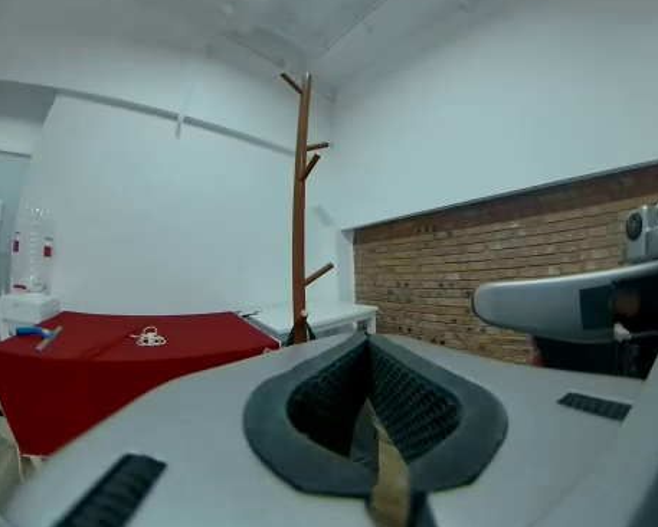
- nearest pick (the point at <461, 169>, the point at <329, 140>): the point at <461, 169>
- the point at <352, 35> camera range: 1.28 m
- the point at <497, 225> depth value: 1.06 m
